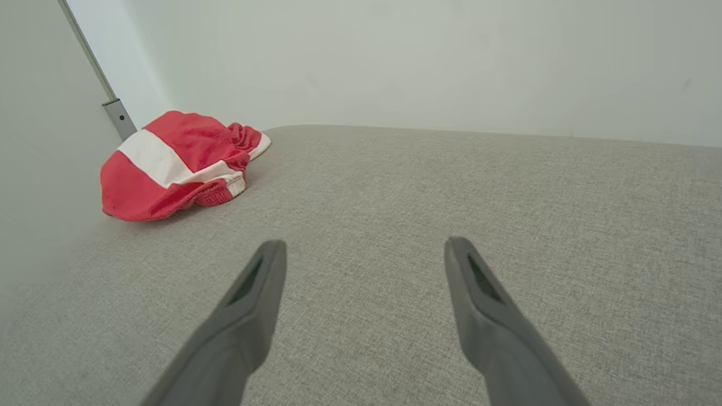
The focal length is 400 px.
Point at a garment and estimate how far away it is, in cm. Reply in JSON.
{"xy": [175, 167], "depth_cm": 39.9}
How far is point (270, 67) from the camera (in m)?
0.79
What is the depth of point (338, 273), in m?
0.25
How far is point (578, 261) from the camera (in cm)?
21.3
